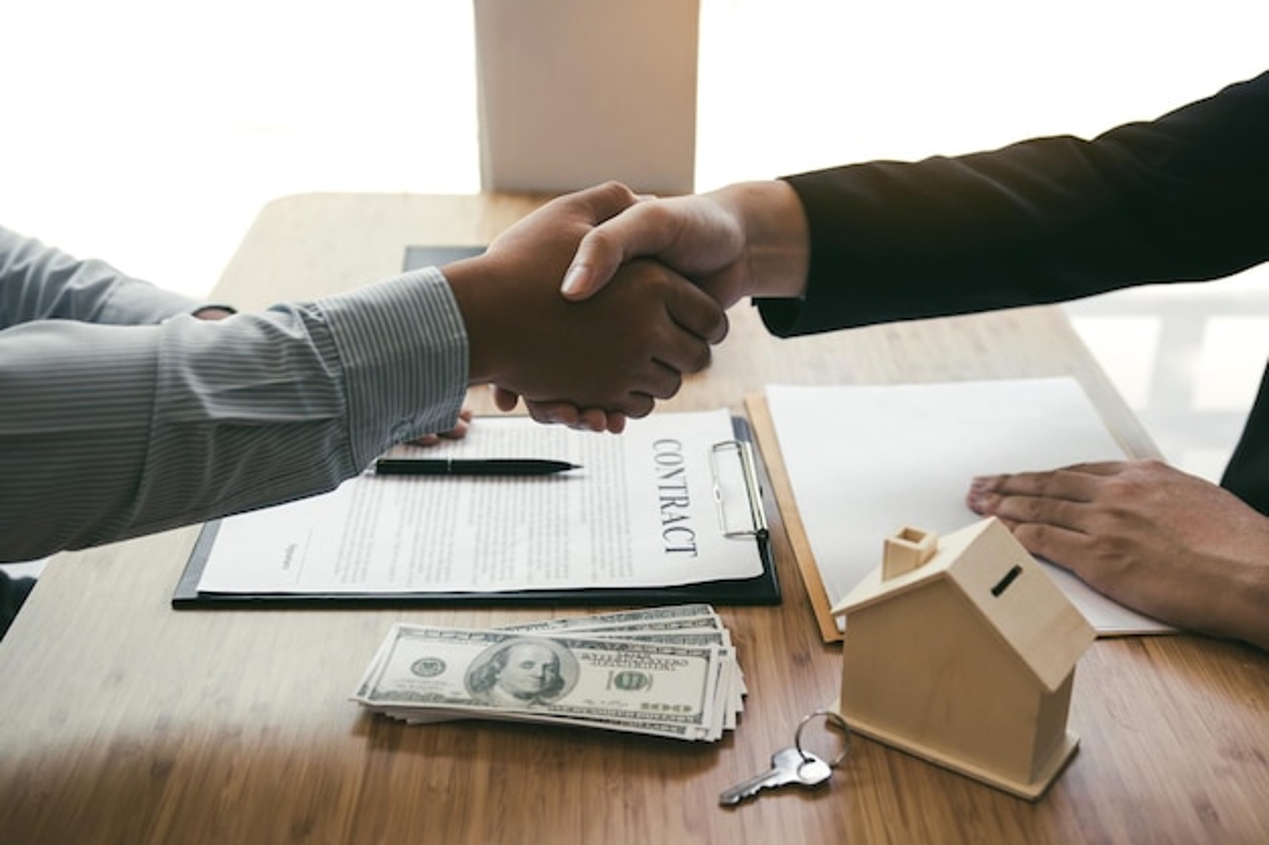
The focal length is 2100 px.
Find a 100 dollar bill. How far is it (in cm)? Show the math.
Pixel: (542, 677)
Edges: (371, 669), (716, 681)
Size in the image = sqrt((716 - 371)^2 + (681 - 669)^2) = 345 px
Physical size ≈ 15.9 cm
Distance = focal length * physical size / size in the image = 2100 * 15.9 / 345 = 96.8 cm
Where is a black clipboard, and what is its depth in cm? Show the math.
Pixel: (665, 594)
Edges: (185, 570), (763, 527)
Size in the image = sqrt((763 - 185)^2 + (570 - 527)^2) = 580 px
Physical size ≈ 28.5 cm
Distance = focal length * physical size / size in the image = 2100 * 28.5 / 580 = 103.2 cm
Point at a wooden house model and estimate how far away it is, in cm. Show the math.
Pixel: (963, 657)
Edges: (888, 540), (1047, 787)
Size in the image = sqrt((1047 - 888)^2 + (787 - 540)^2) = 294 px
Physical size ≈ 12.7 cm
Distance = focal length * physical size / size in the image = 2100 * 12.7 / 294 = 90.7 cm
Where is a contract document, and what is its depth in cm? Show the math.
Pixel: (511, 519)
Edges: (191, 560), (747, 495)
Size in the image = sqrt((747 - 191)^2 + (560 - 495)^2) = 560 px
Physical size ≈ 28.7 cm
Distance = focal length * physical size / size in the image = 2100 * 28.7 / 560 = 107.6 cm
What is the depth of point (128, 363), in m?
0.980
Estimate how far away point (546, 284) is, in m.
1.116
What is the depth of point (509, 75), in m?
1.496
